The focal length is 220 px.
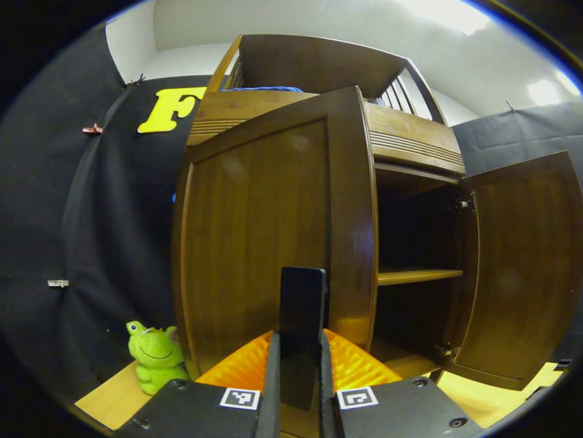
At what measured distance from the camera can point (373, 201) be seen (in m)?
0.15

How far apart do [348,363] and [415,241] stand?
23.24 inches

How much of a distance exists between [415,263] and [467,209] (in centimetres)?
24.7

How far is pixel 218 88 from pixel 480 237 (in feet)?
2.32

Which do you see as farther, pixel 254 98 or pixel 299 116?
pixel 254 98

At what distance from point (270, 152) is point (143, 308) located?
35.63 inches

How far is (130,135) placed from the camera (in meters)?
0.74

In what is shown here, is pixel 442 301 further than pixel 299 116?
Yes

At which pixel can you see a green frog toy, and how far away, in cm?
(157, 356), 34.4 cm

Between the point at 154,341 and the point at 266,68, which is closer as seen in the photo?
the point at 154,341

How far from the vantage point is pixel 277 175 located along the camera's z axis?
0.664 ft

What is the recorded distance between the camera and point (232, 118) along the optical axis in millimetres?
357

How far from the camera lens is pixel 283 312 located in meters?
0.13

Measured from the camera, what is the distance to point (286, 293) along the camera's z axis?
13.1 cm

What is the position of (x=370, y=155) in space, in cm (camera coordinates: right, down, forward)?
(6.0, -5.7, 15.5)

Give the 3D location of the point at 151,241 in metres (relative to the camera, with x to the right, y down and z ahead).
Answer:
(-0.557, 0.094, 0.738)

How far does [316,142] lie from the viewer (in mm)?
191

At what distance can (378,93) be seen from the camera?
79.1 centimetres
